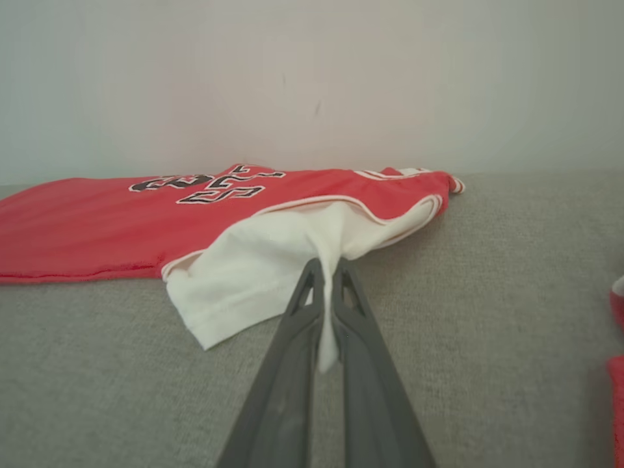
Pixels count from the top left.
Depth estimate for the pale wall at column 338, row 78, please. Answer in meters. about 0.321 m
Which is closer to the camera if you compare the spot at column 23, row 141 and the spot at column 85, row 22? the spot at column 85, row 22
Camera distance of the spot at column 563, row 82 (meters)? about 0.266 m
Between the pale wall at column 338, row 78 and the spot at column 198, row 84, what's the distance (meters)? about 0.163 m
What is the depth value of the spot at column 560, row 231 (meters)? about 0.199 m
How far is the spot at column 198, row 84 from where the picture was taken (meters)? about 0.367 m
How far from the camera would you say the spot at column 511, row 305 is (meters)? about 0.160 m
